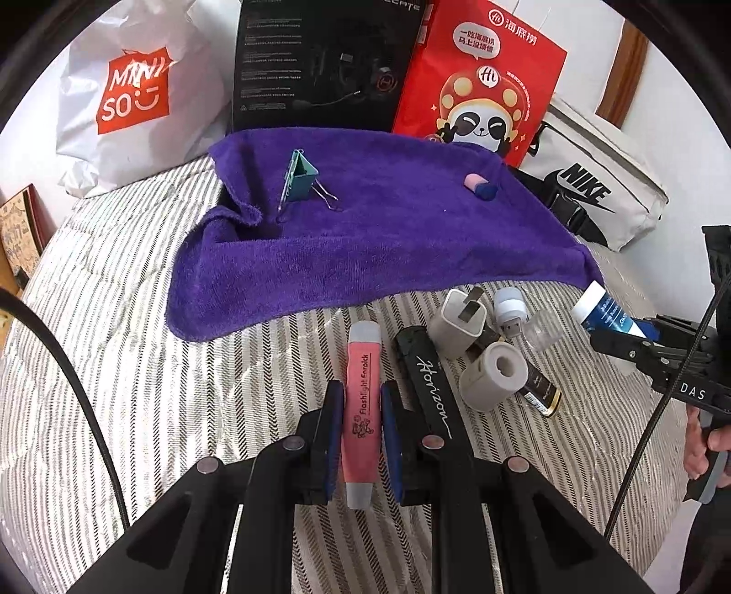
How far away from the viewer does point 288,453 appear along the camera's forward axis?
7.1 centimetres

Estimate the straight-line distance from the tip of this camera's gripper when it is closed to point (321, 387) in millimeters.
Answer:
21

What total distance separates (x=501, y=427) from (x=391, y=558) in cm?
9.3

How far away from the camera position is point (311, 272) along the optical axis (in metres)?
0.147

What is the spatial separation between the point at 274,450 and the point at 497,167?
39.8 cm

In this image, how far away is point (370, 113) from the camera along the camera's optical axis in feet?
0.946

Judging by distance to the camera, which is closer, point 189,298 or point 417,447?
point 417,447

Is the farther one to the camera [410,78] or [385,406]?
[410,78]

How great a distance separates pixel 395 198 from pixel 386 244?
4.71 inches

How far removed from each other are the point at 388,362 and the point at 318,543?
101mm

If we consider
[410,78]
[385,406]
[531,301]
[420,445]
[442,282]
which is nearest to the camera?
[420,445]

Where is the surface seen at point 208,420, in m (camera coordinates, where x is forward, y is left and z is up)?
(0.115, 0.074, -0.050)

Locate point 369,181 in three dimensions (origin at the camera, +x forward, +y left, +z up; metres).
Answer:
(0.258, -0.008, 0.136)

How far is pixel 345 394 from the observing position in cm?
11.4

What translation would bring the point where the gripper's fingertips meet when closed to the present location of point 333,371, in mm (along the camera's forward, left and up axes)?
(13, 14, 7)

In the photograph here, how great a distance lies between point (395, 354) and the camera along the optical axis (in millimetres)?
156

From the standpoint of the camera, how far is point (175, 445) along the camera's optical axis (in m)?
0.103

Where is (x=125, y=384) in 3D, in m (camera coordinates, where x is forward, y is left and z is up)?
(0.111, 0.131, -0.037)

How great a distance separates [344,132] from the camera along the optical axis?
265 millimetres

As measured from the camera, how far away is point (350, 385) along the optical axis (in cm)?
11.5

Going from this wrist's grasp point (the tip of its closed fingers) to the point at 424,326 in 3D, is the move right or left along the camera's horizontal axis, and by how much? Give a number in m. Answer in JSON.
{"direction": "right", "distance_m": 0.037}

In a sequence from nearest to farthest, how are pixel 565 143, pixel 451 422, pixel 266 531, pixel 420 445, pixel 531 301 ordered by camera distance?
1. pixel 266 531
2. pixel 420 445
3. pixel 451 422
4. pixel 531 301
5. pixel 565 143

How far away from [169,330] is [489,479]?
0.169m

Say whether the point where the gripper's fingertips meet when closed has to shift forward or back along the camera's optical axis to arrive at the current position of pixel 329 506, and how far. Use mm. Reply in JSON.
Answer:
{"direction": "back", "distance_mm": 27}

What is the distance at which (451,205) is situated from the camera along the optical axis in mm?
262

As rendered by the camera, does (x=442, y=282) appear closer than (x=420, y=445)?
No

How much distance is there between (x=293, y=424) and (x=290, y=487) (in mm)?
64
